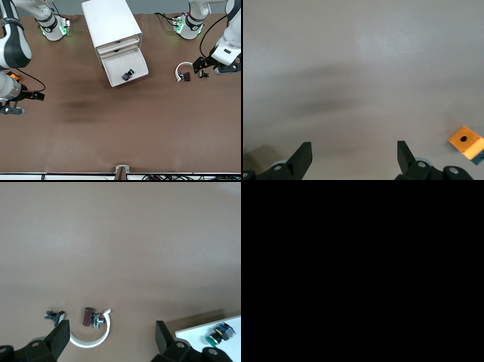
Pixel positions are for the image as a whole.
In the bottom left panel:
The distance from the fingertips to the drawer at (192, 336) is 415 millimeters.
